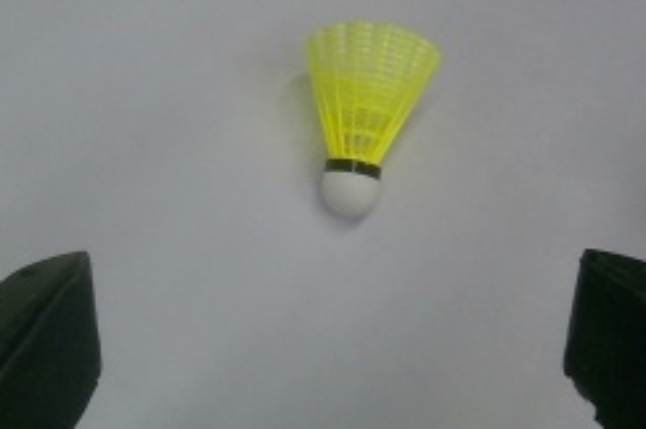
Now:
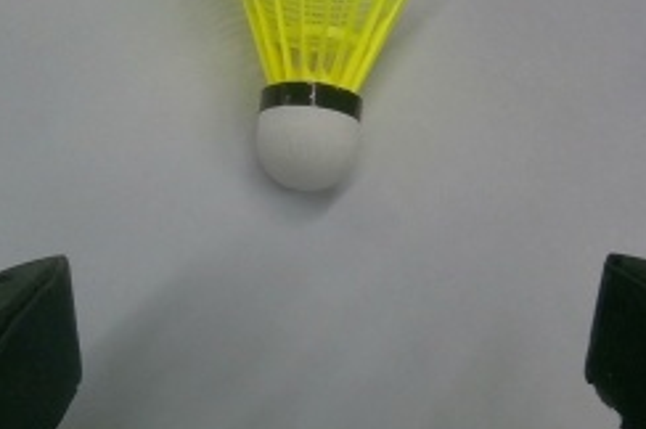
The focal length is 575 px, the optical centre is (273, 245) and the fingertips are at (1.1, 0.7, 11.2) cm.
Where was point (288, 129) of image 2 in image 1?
[339, 185]
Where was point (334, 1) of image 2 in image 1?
[370, 116]
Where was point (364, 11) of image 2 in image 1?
[385, 122]
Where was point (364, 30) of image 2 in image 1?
[385, 132]
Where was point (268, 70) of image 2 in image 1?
[331, 149]
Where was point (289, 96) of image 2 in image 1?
[341, 166]
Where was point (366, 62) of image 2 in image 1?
[385, 148]
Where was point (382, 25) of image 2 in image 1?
[395, 128]
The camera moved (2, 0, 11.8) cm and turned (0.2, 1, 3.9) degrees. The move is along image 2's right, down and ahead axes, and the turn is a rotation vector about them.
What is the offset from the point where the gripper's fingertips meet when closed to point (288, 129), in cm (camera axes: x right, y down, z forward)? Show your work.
In image 1: (339, 185)
Lens distortion: small
With the camera's turn undone = (339, 185) rotated by (-0.2, -1, -3.9) degrees = (325, 183)
Shift in y = 183 − 129 = 54 px
Pixels from centre = 183 − 245 = -62 px
Depth = (focal length × move down − pixels from centre × move ahead) ÷ shift = (575 × 0 − (-62) × 11.8) ÷ 54 = (0 − (-731.6)) ÷ 54 = 731.6 ÷ 54 = 13.5 cm
Right of the camera = (x − centre x) × depth ÷ focal length = (288 − 273) × 13.5 ÷ 575 = 0.4 cm
Down from the camera = (y − centre y) × depth ÷ focal length = (129 − 245) × 13.5 ÷ 575 = -2.7 cm
From the fingertips = (right, down, depth) − fingertips = (0.4, -2.7, 13.5) − (1.1, 0.7, 11.2) = (-0.7, -3.4, 2.3) cm
Would closing now pinch that exact spot? no
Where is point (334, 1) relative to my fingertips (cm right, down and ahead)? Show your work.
In image 1: (370, 116)
Lens distortion: small
With the camera's turn undone = (370, 116) rotated by (-0.2, -1, -3.9) degrees = (351, 113)
Shift in y = 113 − 1 = 112 px
Pixels from centre = 113 − 245 = -132 px
Depth = (focal length × move down − pixels from centre × move ahead) ÷ shift = (575 × 0 − (-132) × 11.8) ÷ 112 = (0 − (-1557.6)) ÷ 112 = 1557.6 ÷ 112 = 13.9 cm
Right of the camera = (x − centre x) × depth ÷ focal length = (334 − 273) × 13.9 ÷ 575 = 1.5 cm
Down from the camera = (y − centre y) × depth ÷ focal length = (1 − 245) × 13.9 ÷ 575 = -5.9 cm
From the fingertips = (right, down, depth) − fingertips = (1.5, -5.9, 13.9) − (1.1, 0.7, 11.2) = (0.4, -6.6, 2.7) cm
Would closing now pinch that exact spot? no
